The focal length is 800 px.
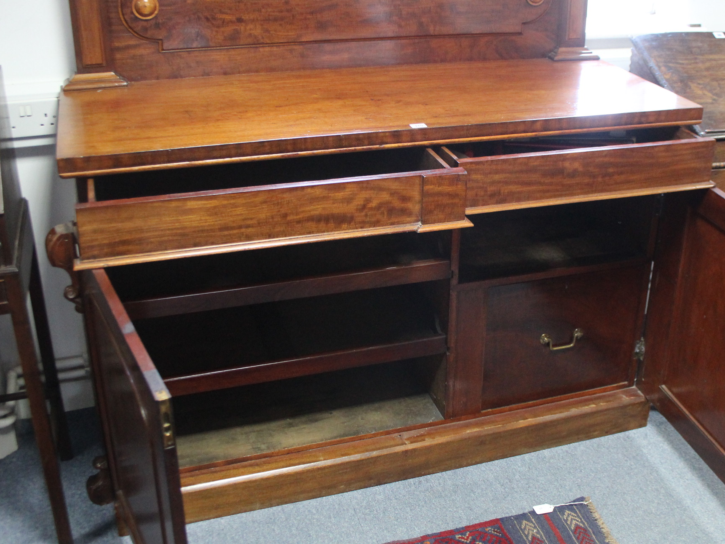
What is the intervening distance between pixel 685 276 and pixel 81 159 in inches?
59.3

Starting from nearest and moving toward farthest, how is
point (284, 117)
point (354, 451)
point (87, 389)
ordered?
point (284, 117), point (354, 451), point (87, 389)

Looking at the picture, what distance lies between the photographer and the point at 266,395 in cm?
238

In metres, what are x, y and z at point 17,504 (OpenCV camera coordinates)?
(-0.89, 0.60, 2.20)

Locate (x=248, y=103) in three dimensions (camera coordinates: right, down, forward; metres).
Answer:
(-0.27, -0.40, 1.93)

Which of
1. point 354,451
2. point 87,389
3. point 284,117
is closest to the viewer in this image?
point 284,117

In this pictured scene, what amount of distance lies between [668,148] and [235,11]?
3.84ft

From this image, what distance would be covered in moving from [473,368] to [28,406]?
1.37 metres

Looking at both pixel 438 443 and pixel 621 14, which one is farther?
pixel 621 14

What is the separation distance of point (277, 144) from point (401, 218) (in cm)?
30

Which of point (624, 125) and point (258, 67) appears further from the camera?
point (258, 67)

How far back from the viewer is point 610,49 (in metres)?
2.72

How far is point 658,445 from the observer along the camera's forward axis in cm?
232

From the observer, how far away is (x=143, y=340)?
2.26 metres

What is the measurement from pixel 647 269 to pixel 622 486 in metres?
0.60

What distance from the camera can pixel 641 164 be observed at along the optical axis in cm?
186

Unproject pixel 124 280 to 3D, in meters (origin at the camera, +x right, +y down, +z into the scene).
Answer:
(-0.57, 0.02, 1.99)

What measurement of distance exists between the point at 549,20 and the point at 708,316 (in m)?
1.00

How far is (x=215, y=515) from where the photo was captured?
2.10 metres

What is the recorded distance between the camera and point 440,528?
205 centimetres

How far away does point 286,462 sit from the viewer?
6.94ft

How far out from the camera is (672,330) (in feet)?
7.17
